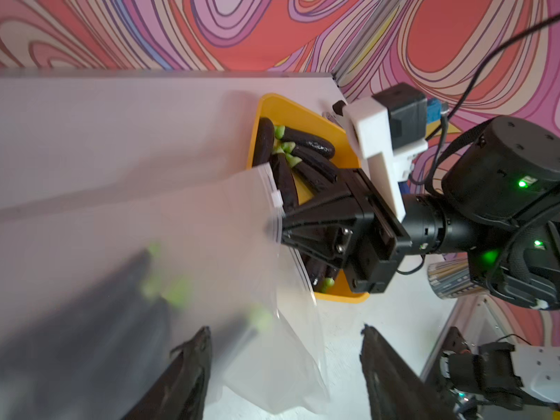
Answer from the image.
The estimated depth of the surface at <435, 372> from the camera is 0.468 metres.
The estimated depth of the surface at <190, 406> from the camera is 0.078 metres.
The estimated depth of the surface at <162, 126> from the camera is 0.400 metres.
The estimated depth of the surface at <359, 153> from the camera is 0.170 metres.
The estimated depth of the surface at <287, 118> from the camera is 0.490 metres.
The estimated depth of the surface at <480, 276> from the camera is 0.223 metres.
